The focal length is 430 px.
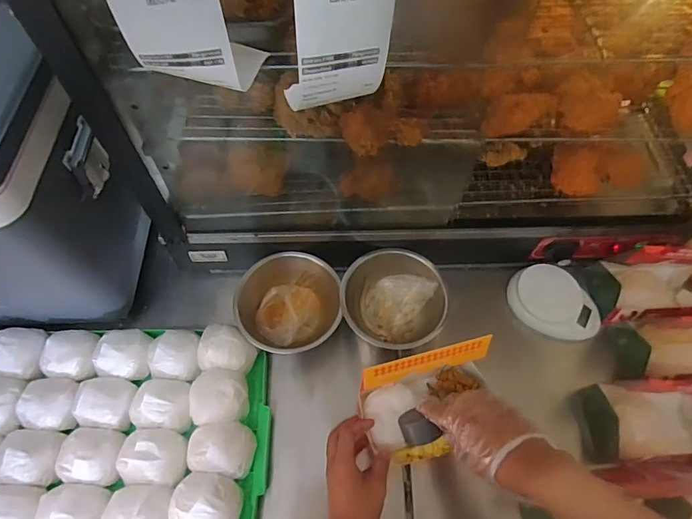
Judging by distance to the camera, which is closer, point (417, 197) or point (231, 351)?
point (231, 351)

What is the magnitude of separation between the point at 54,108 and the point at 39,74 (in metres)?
0.04

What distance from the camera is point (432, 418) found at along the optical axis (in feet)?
1.73

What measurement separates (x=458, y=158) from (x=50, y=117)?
60.7cm

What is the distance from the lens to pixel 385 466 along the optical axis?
0.57m

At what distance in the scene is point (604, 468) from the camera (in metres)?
0.66

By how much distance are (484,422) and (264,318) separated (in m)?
0.39

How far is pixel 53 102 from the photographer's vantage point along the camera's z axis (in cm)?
52.5

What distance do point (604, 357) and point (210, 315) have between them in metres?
0.73

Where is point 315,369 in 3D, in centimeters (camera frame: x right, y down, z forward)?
(-5.5, 19.8, 76.8)

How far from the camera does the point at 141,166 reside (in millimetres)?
572

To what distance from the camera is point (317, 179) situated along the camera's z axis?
780 millimetres

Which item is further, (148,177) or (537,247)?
(537,247)

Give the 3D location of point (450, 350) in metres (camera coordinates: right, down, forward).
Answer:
(0.136, 0.120, 0.563)

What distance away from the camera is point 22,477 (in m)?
0.58

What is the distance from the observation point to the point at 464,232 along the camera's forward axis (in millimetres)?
739

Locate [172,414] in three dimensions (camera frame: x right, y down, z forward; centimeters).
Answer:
(-25.6, 22.9, 62.3)

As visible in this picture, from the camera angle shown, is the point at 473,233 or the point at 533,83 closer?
the point at 533,83

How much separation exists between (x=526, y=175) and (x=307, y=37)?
21.76 inches

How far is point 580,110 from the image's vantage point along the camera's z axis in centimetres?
55.4

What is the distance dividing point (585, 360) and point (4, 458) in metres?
0.94
